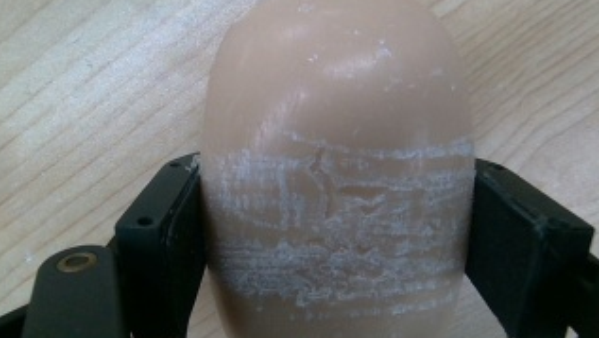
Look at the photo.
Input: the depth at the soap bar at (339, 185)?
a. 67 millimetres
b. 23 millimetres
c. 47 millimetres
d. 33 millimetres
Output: a. 67 millimetres
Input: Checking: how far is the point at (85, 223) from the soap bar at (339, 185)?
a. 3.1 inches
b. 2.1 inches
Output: a. 3.1 inches
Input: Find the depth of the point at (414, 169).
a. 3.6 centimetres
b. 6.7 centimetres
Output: b. 6.7 centimetres
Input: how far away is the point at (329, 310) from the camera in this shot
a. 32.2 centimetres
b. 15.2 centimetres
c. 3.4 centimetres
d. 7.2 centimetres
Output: d. 7.2 centimetres
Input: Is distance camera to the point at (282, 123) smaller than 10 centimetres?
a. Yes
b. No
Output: a. Yes
